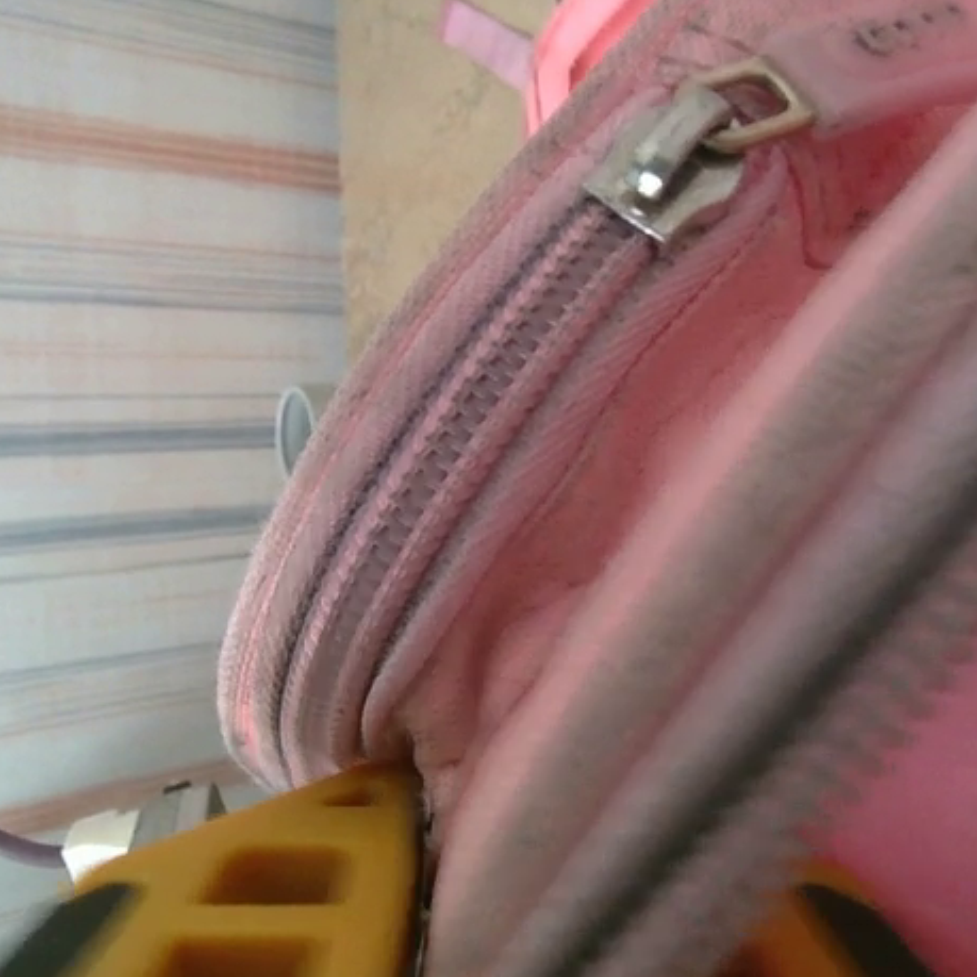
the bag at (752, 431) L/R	right
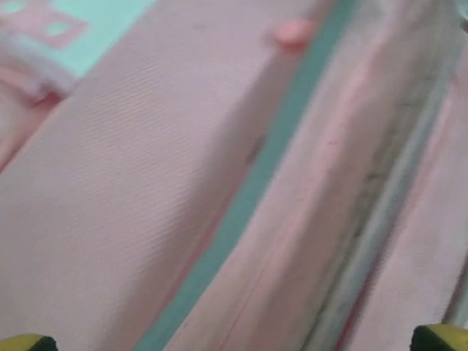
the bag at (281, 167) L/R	right
